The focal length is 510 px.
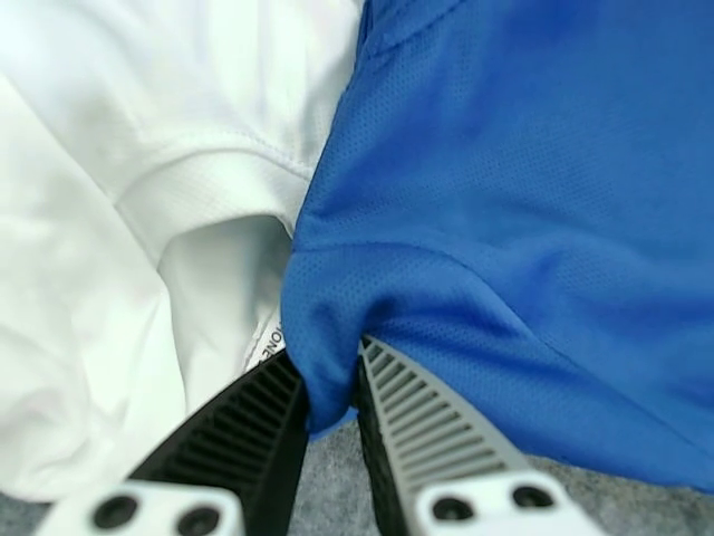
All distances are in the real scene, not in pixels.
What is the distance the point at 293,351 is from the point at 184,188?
0.052 metres

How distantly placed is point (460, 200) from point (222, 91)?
0.236 ft

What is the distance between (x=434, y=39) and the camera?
137mm

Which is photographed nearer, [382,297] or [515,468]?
[515,468]

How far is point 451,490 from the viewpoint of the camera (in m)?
0.075

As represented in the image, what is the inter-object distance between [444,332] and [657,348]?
0.075 meters

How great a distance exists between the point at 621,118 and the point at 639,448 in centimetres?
10.1

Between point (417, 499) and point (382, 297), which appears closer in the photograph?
point (417, 499)

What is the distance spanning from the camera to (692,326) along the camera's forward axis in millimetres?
163

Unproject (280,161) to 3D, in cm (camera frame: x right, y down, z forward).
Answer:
(-1.9, -2.8, 14.1)

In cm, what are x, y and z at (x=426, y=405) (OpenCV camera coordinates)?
(1.5, 2.8, 9.8)

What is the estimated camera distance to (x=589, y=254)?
6.14 inches

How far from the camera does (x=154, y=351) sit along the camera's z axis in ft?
0.505

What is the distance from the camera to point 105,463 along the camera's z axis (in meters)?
0.150

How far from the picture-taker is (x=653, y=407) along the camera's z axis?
0.530 ft

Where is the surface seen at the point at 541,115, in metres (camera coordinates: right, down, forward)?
(0.057, -0.043, 0.150)

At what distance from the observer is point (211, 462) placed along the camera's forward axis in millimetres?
86

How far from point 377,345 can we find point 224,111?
0.240ft

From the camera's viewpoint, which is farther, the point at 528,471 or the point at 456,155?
the point at 456,155

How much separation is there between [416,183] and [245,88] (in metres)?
0.053

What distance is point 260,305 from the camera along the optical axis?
161 millimetres
